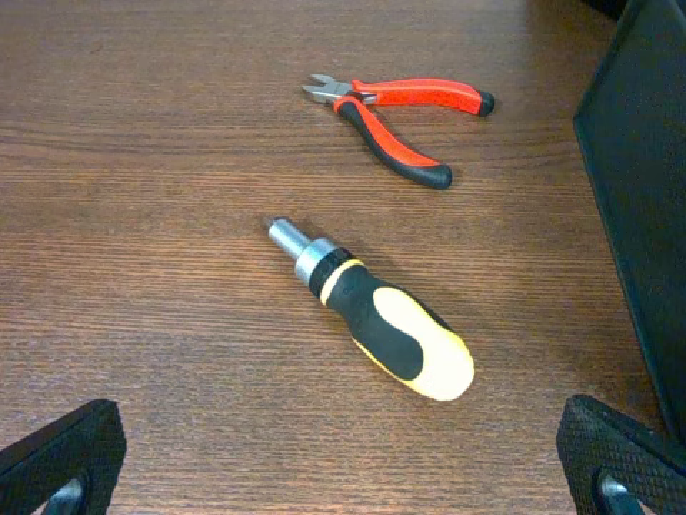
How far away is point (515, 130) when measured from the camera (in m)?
0.264

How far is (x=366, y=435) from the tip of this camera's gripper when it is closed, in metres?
0.097

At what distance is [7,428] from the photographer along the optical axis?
190 mm

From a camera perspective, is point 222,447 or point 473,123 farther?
point 473,123

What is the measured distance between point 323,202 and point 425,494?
0.143 metres

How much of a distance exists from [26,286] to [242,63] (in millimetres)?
184

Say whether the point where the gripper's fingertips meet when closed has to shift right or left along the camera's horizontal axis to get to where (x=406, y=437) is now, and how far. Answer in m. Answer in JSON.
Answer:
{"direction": "right", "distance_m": 0.026}

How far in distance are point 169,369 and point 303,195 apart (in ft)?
0.355

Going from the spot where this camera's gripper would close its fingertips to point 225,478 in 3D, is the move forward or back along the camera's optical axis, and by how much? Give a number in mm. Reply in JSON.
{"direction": "forward", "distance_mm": 83}

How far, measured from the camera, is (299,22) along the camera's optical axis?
32.4 cm

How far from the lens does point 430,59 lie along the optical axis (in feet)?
0.979

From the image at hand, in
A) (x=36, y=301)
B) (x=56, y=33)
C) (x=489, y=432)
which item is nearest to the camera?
(x=489, y=432)

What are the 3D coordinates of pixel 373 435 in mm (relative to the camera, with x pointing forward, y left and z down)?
(184, -12, 71)

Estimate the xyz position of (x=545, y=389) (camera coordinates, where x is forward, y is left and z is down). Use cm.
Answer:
(19.0, -8.4, 5.5)

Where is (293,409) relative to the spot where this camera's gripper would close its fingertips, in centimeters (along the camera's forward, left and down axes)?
(9.5, 1.9, 2.8)

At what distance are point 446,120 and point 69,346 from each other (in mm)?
228

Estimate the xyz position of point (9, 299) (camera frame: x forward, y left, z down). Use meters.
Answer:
(0.221, 0.160, 0.020)

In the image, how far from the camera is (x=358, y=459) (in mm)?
180

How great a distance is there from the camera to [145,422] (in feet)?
0.622

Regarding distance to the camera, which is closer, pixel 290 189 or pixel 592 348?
pixel 592 348

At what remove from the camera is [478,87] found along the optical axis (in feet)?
0.929

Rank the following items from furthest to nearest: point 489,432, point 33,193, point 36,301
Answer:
point 33,193
point 36,301
point 489,432

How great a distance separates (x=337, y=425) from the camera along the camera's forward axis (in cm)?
18.6

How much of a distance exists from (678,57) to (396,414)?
180 millimetres

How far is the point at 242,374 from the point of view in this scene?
0.651ft

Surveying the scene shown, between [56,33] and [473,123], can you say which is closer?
[473,123]

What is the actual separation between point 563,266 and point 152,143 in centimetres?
23.2
